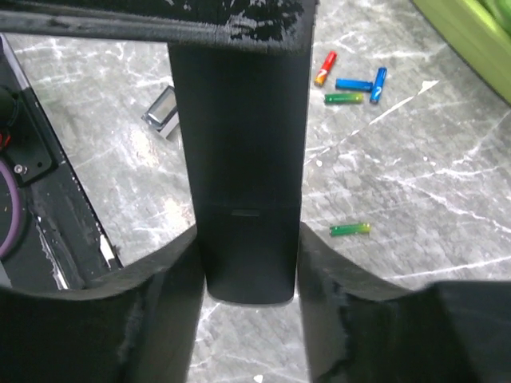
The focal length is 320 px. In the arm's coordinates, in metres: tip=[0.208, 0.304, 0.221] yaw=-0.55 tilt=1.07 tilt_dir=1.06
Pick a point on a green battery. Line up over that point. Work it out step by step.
Green battery: pixel (359, 227)
Spot straight below the gripper: (250, 228)
Gap right in the image ≈ 0.098 m
Gap up in the image ≈ 0.014 m
Image right, in the arm's axes = (cos(yaw), sin(yaw)) = (cos(-0.55), sin(-0.55)) = (0.853, -0.523)
Image up, in the arm's axes = (-sin(yaw), cos(yaw)) = (0.523, 0.853)
Move = gap right × image right + gap up × image up = 0.098 × (0.853, -0.523) + 0.014 × (0.523, 0.853) = (0.091, -0.039) m
Target = tip + move = (0.208, 0.304) + (0.091, -0.039) = (0.299, 0.265) m
Distance to move = √(0.091² + (-0.039)²) = 0.099 m
Lined up already (within 0.02 m)? 0.099 ≥ 0.02, so no
